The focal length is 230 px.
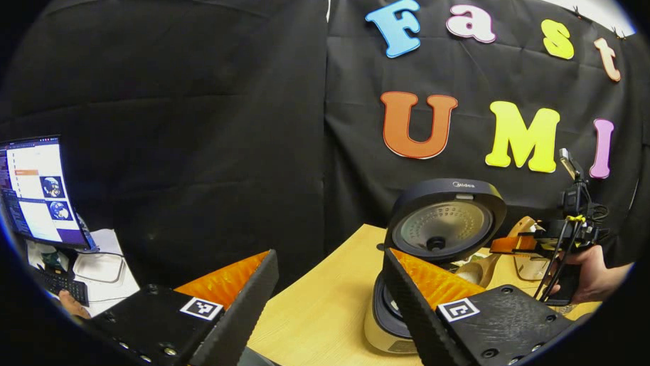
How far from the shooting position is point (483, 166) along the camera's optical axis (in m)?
0.761

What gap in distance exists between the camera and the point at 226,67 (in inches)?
24.64

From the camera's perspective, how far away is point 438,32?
687 mm

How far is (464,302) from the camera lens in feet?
0.227

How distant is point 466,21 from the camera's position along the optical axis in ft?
1.960

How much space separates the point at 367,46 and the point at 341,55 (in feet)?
0.452

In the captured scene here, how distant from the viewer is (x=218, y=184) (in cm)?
73.8

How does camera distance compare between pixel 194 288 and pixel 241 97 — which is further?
pixel 241 97

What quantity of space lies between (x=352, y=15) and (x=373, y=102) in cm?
55.8

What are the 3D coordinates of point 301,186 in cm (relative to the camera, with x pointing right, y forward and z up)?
(-10.7, 101.1, -1.8)

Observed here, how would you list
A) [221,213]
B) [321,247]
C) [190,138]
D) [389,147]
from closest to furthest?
[190,138] → [221,213] → [389,147] → [321,247]

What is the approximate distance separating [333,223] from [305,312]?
2.339 feet

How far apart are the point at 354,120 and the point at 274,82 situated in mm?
404

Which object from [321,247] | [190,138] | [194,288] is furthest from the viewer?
[321,247]

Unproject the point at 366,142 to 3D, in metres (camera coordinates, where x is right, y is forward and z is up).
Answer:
(0.183, 0.969, 0.203)

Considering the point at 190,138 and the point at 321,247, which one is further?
the point at 321,247

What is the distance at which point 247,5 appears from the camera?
22.06 inches

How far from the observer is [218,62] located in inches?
23.49

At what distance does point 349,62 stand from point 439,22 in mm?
494

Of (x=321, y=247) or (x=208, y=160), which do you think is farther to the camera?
(x=321, y=247)

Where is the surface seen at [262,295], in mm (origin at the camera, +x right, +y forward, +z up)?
(-38, 117, -77)

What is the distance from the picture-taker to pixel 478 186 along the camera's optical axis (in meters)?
0.299

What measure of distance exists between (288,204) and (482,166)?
0.848m
